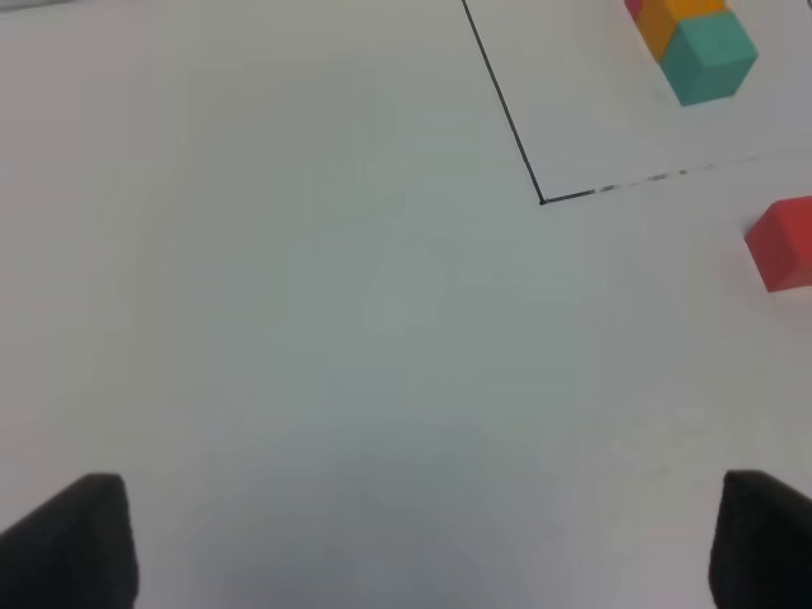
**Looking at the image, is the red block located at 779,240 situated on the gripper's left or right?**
right

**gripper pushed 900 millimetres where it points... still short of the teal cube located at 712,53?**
no

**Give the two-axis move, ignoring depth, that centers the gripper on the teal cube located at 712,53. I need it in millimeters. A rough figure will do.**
right by 184, up by 33

